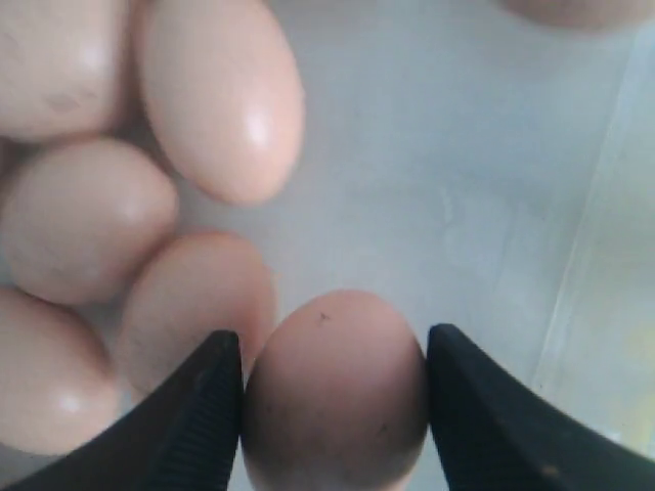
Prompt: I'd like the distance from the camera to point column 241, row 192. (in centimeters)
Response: 14.2 cm.

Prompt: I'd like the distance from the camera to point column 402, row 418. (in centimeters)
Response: 9.9 cm.

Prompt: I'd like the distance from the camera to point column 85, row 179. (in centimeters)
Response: 13.6 cm.

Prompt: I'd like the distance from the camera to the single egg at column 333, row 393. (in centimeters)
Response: 9.6 cm.

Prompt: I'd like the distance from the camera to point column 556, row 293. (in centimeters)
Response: 17.6 cm.

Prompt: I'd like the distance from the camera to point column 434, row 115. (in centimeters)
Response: 17.3 cm.

